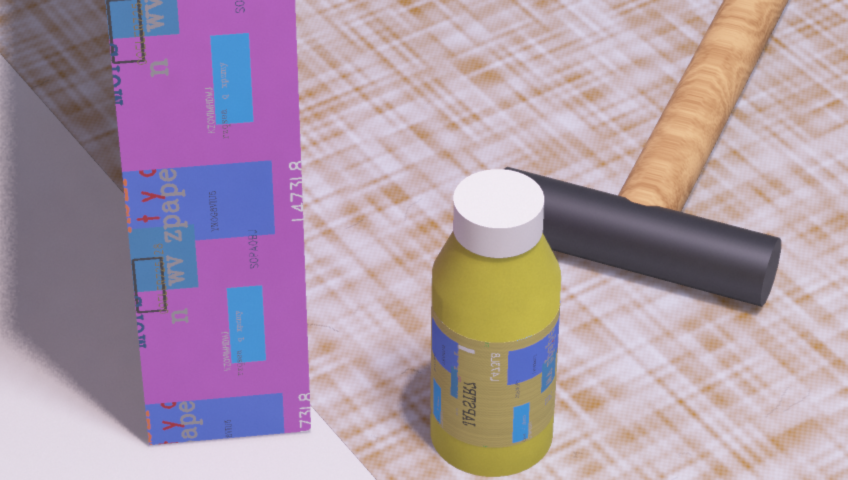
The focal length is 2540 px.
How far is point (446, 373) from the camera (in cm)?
87.5
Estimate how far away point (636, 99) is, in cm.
106.0
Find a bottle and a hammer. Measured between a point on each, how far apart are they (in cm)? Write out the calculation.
Bottle: at (494, 329), depth ~ 85.1 cm
Hammer: at (670, 176), depth ~ 98.5 cm
Gap in the image plane ~ 9.0 cm
Depth gap = 98.5 - 85.1 = 13.4 cm
Total distance = sqrt(gap in the image plane**2 + depth gap**2) = sqrt(9.0**2 + 13.4**2) = 16.1 cm
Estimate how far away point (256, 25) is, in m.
0.79
